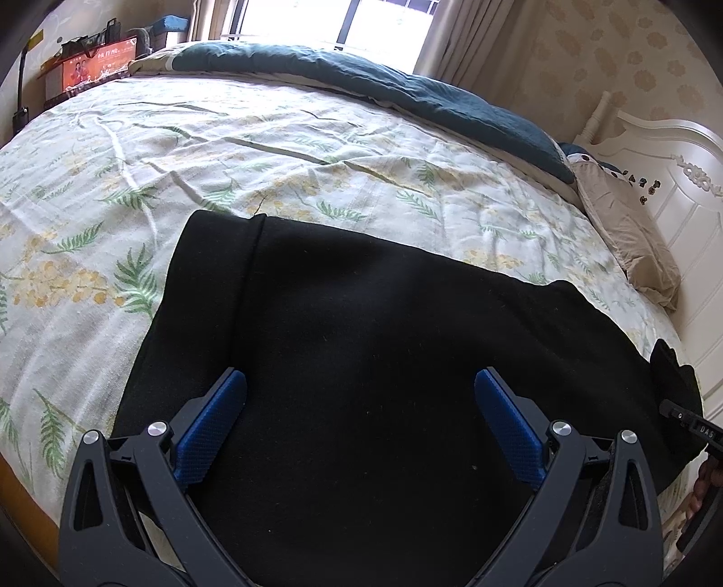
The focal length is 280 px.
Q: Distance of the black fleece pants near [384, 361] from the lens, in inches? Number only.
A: 4.5
